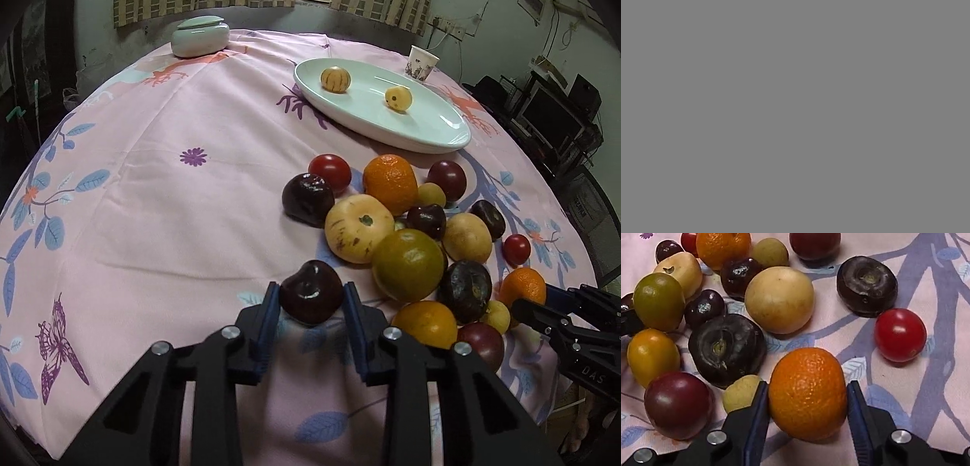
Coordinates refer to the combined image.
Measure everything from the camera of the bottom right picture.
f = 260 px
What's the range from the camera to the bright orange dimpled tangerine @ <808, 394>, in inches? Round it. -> 4 in.
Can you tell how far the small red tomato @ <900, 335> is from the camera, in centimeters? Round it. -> 14 cm.
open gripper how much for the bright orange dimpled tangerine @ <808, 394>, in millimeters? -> 34 mm.
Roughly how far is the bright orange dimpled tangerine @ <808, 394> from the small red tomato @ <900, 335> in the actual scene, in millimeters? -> 64 mm.
